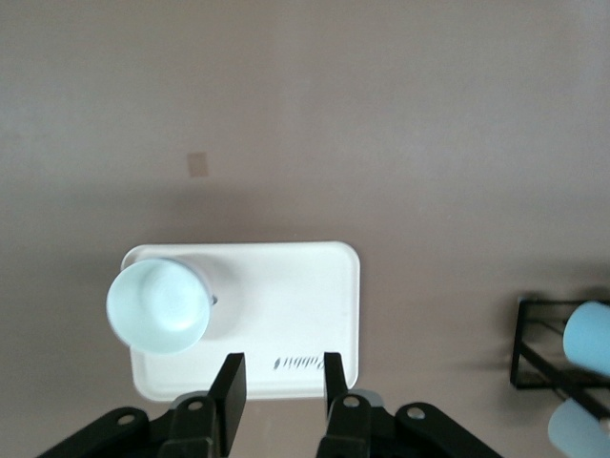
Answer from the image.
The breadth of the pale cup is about 118 mm.
